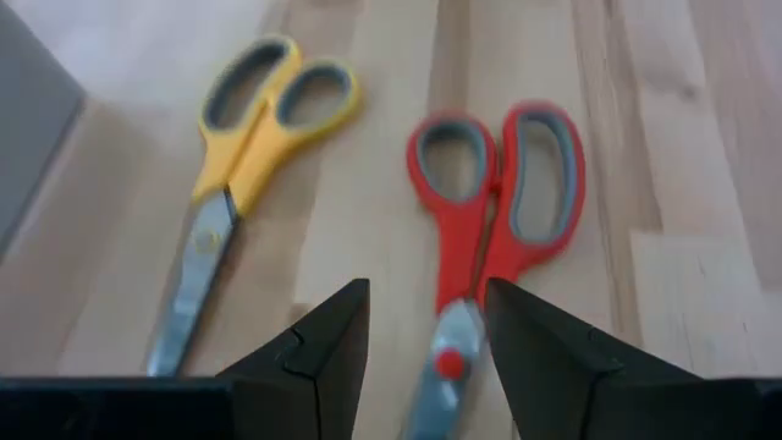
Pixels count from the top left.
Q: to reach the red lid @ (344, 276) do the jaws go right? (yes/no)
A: There isn't a red lid in this view.
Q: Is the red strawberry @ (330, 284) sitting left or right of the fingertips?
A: I can't tell, because I don't see any red strawberry.
Q: Is the red scissors @ (462, 240) left or right of the gripper, and by how much?
A: Right 1.6 cm
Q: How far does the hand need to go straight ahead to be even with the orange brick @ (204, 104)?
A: This image doesn't seem to have an orange brick in it.
